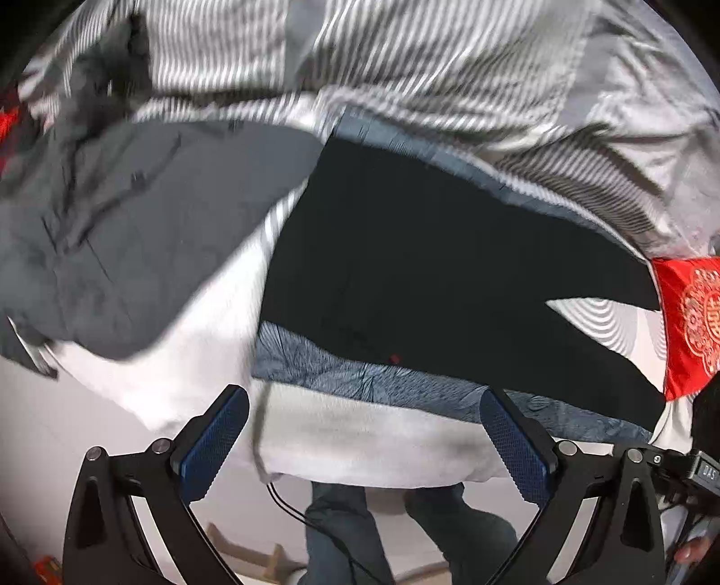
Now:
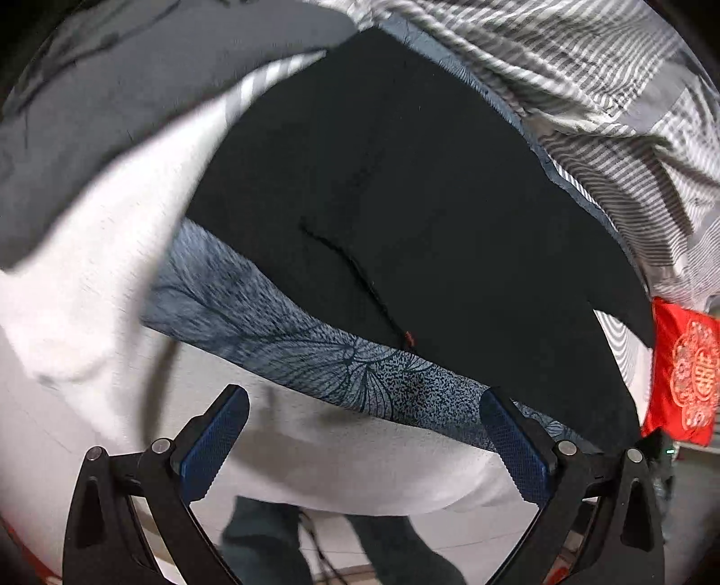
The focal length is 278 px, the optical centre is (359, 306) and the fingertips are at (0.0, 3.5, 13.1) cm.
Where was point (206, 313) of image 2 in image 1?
[287, 366]
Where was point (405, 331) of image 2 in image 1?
[391, 355]
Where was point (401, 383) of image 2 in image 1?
[393, 384]
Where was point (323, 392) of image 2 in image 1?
[350, 394]
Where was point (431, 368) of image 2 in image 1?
[410, 373]
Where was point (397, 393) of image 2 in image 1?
[391, 389]
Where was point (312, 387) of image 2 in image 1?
[344, 393]
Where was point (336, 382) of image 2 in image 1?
[356, 389]
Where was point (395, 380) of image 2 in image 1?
[389, 383]
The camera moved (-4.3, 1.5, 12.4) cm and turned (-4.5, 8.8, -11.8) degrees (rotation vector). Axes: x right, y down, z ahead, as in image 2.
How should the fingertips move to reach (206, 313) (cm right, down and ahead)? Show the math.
Match in image 1: (287, 366)
Lens distortion: too large to triangulate
Depth ~ 11.5 cm
Right of the camera ~ -7.1 cm
Down from the camera ~ 0.3 cm
Offset = (right, down, depth) - fingertips = (-7.1, 0.3, 11.5) - (0.0, 3.5, 13.1) = (-7.1, -3.2, -1.6) cm
Between the fingers? no
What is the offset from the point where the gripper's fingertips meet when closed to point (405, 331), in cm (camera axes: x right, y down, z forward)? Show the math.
Match in image 1: (391, 355)
Lens distortion: small
Without the rotation = (391, 355) rotated by (4.5, -8.8, 11.8) degrees = (340, 334)
Shift in x = 340 - 405 = -65 px
Pixels from centre = 340 - 359 = -19 px
Depth = (focal length * move right - pixels from centre * move ahead) / shift = (278 * (-4.3) - (-19) * 12.4) / (-65) = (-1195.4 - (-235.6)) / (-65) = -959.8 / (-65) = 14.8 cm
Right of the camera = (x - centre x) * depth / focal length = (405 - 359) * 14.8 / 278 = 2.4 cm
Down from the camera = (y - centre y) * depth / focal length = (331 - 306) * 14.8 / 278 = 1.3 cm
Offset = (right, down, depth) - fingertips = (2.4, 1.3, 14.8) - (0.0, 3.5, 13.1) = (2.4, -2.2, 1.7) cm
Between the fingers? no
